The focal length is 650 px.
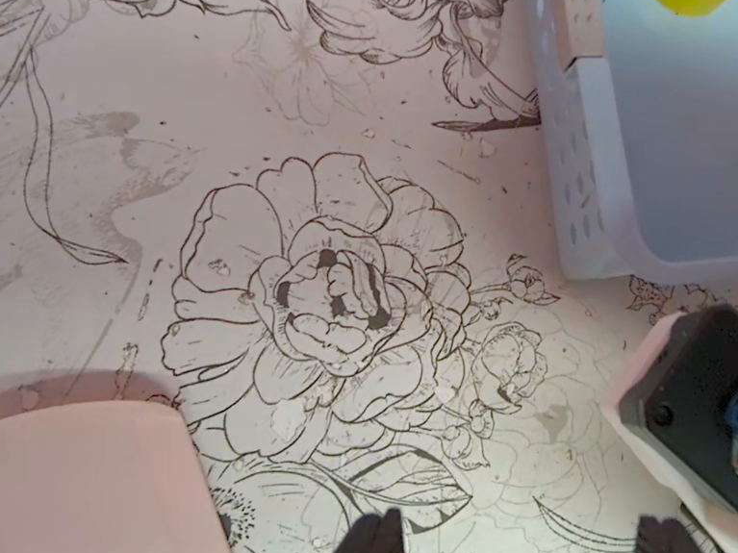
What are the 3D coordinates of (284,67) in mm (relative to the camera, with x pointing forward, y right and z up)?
(259, -31, 77)

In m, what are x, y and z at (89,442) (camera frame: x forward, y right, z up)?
(0.235, -0.082, -0.046)

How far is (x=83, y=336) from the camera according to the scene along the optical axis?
247 millimetres

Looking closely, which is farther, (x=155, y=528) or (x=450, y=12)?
(x=450, y=12)

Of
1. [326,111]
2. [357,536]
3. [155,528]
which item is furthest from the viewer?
[326,111]

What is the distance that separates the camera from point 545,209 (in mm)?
256

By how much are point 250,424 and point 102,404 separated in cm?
4.4

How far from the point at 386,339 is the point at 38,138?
13.6 centimetres

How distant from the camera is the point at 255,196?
0.253 meters

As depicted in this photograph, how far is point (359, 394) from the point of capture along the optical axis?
0.811ft

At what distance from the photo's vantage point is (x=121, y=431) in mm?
236

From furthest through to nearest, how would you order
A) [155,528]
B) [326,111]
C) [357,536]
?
[326,111]
[155,528]
[357,536]

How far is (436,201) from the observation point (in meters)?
0.255

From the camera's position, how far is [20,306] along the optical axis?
9.74 inches

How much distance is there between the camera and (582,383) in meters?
0.250

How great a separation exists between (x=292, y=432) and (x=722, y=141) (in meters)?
0.210

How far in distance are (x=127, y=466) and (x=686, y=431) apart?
17.7cm

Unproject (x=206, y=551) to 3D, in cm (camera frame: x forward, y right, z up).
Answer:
(23.9, -4.8, -8.1)

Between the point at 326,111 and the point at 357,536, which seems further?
the point at 326,111

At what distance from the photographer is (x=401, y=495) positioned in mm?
244

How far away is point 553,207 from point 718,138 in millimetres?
86

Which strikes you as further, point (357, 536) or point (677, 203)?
point (677, 203)

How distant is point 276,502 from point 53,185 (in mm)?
127
